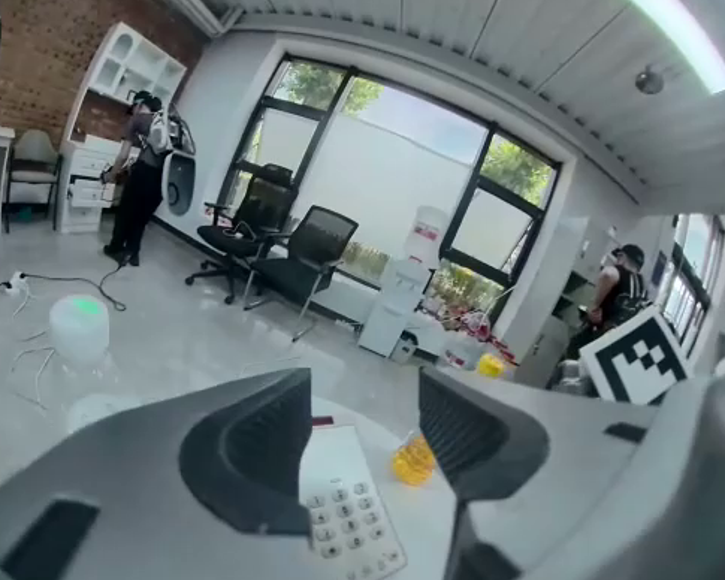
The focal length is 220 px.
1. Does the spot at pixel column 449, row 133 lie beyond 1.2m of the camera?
yes
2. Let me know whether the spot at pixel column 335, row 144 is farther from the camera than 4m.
no
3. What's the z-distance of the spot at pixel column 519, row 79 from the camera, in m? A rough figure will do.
1.3m
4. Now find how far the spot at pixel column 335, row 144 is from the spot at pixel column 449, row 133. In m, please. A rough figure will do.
1.2m
